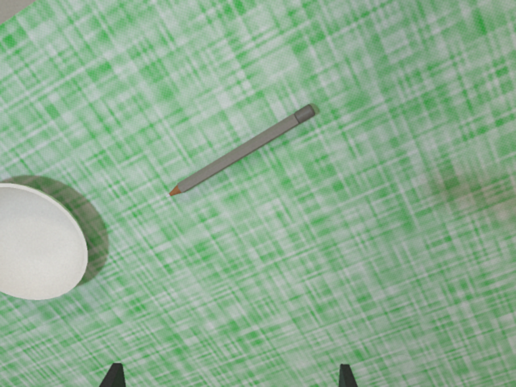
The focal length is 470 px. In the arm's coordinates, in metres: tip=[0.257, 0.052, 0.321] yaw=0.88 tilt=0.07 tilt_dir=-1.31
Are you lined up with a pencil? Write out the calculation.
Pencil: at (244, 149)
Where the gripper would land: (264, 136)
Offset right in the image ≈ -0.014 m
Offset up in the image ≈ -0.009 m
Image right, in the arm's axes = (cos(yaw), sin(yaw)) = (cos(0.88), sin(0.88)) = (0.637, 0.771)
Image up, in the arm's axes = (-sin(yaw), cos(yaw)) = (-0.771, 0.637)
Move = offset right × image right + offset up × image up = -0.014 × (0.637, 0.771) + (-0.009) × (-0.771, 0.637) = (-0.002, -0.017) m
Target = tip + move = (0.257, 0.052) + (-0.002, -0.017) = (0.255, 0.035) m
Distance to move = √((-0.002)² + (-0.017)²) = 0.017 m
Lined up (within 0.02 m)? 0.017 < 0.02, so yes
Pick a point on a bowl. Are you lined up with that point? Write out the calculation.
Bowl: at (38, 244)
Where the gripper would land: (264, 136)
Offset right in the image ≈ -0.191 m
Offset up in the image ≈ -0.098 m
Image right, in the arm's axes = (cos(yaw), sin(yaw)) = (cos(0.88), sin(0.88)) = (0.637, 0.771)
Image up, in the arm's axes = (-sin(yaw), cos(yaw)) = (-0.771, 0.637)
Move = offset right × image right + offset up × image up = -0.191 × (0.637, 0.771) + (-0.098) × (-0.771, 0.637) = (-0.046, -0.210) m
Target = tip + move = (0.257, 0.052) + (-0.046, -0.210) = (0.211, -0.158) m
Distance to move = √((-0.046)² + (-0.210)²) = 0.215 m
Lined up (within 0.02 m)? 0.215 ≥ 0.02, so no
